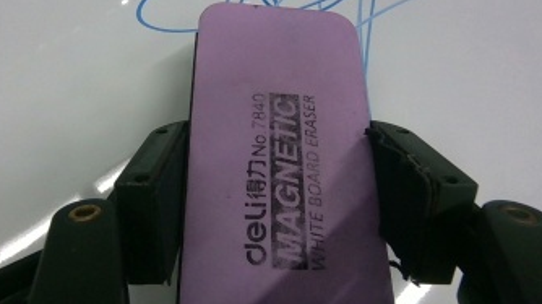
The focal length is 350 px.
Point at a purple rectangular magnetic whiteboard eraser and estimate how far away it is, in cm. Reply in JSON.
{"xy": [284, 262], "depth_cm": 7.5}
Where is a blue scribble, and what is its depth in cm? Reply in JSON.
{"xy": [326, 2], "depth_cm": 15.2}
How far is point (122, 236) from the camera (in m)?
0.065
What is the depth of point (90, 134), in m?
0.122
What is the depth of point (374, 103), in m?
0.135
